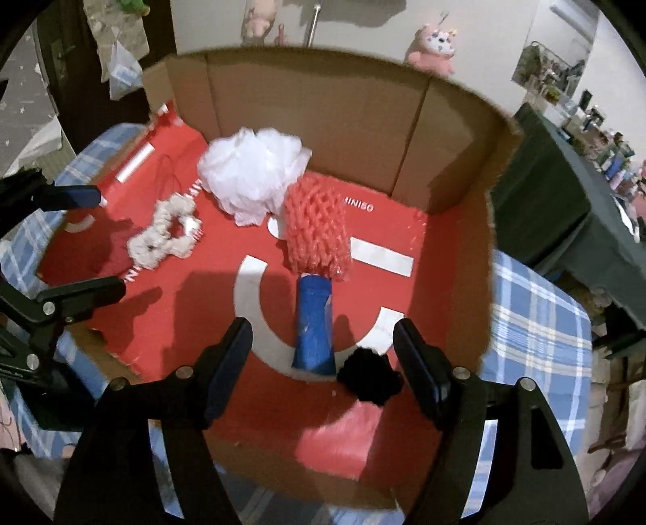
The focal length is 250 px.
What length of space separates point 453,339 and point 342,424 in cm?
9.5

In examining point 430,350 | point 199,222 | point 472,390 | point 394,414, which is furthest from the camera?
point 199,222

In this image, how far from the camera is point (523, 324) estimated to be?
18.8cm

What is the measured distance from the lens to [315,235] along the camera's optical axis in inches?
6.66

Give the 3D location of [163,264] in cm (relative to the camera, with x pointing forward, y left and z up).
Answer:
(19.6, 14.4, -0.6)

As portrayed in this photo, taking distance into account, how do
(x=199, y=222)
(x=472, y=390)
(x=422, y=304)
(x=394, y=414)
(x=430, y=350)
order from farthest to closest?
(x=199, y=222), (x=422, y=304), (x=394, y=414), (x=430, y=350), (x=472, y=390)

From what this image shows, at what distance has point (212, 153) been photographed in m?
0.18

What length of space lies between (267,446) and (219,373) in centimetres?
10.3

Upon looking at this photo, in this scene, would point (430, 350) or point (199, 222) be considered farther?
point (199, 222)

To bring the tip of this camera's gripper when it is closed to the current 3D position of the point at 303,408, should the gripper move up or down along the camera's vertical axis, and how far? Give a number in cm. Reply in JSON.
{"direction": "down", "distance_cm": 6.8}

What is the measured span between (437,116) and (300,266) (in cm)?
16.0

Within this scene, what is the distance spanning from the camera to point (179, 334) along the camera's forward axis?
16.6 centimetres

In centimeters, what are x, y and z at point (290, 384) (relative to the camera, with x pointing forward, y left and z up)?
(15.7, 2.1, -8.9)

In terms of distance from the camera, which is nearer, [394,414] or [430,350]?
[430,350]

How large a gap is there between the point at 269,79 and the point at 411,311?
0.24 m

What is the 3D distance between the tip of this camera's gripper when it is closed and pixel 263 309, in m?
0.07

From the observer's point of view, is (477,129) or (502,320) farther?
(502,320)

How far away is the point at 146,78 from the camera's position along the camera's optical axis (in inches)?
6.69

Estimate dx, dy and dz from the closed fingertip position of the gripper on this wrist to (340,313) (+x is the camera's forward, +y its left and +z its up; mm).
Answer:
(59, -14, -6)

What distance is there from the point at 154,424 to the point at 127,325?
0.09 metres

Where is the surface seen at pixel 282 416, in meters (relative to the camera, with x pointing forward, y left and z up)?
(0.145, 0.026, -0.109)

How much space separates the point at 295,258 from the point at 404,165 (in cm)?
13.3

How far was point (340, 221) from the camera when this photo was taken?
0.18m

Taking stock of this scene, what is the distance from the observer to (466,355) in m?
0.12

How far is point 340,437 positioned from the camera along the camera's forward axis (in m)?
0.14

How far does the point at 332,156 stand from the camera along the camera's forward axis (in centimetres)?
23.4

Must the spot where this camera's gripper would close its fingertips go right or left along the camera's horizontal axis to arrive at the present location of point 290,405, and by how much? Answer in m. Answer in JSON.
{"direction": "left", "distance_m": 0.022}
